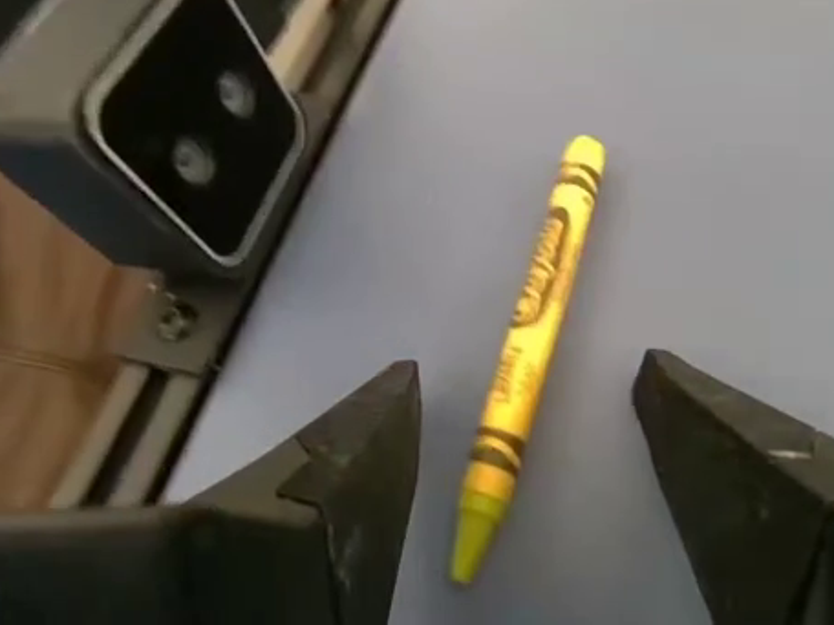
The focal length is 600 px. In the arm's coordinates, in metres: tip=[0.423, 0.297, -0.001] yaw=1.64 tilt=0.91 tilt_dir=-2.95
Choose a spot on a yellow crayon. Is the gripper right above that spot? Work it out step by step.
Yellow crayon: at (522, 340)
Spot straight below the gripper: (532, 393)
Error right in the picture ≈ -0.001 m
Error up in the picture ≈ 0.006 m
Picture right, in the arm's axes = (cos(yaw), sin(yaw)) = (cos(1.64), sin(1.64)) = (-0.069, 0.998)
Picture up, in the arm's axes = (-sin(yaw), cos(yaw)) = (-0.998, -0.069)
Move = error right × picture right + error up × picture up = -0.001 × (-0.069, 0.998) + 0.006 × (-0.998, -0.069) = (-0.006, -0.001) m
Target = tip + move = (0.423, 0.297) + (-0.006, -0.001) = (0.417, 0.296) m
Distance to move = √((-0.006)² + (-0.001)²) = 0.006 m
Lined up (within 0.02 m)? 0.006 < 0.02, so yes
